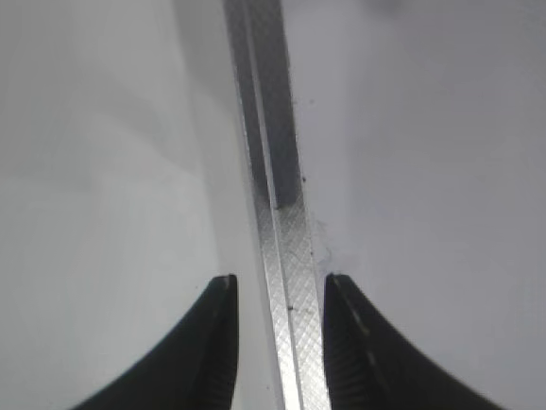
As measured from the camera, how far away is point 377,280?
6.15 inches

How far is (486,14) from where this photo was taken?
0.439ft

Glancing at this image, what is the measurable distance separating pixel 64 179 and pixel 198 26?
6.3 centimetres

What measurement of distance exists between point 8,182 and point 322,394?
0.123m

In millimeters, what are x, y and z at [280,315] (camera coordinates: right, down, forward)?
(2, 37, 157)

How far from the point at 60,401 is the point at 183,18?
13.2 cm

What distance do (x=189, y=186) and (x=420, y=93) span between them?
0.077 m

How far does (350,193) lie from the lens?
14.9cm

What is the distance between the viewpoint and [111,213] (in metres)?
0.149

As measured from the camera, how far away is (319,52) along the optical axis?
13.7cm

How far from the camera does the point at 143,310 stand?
0.158 metres

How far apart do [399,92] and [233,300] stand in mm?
81

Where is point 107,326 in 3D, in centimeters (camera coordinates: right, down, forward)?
(-5.5, 4.0, 15.8)

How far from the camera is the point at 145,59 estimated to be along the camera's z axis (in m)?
0.138

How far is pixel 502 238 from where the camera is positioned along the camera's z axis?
15.1 centimetres

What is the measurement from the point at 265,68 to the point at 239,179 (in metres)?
0.036

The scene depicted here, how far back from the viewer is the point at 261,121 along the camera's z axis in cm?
13.9

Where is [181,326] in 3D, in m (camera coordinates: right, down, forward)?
(-0.017, 0.023, 0.090)
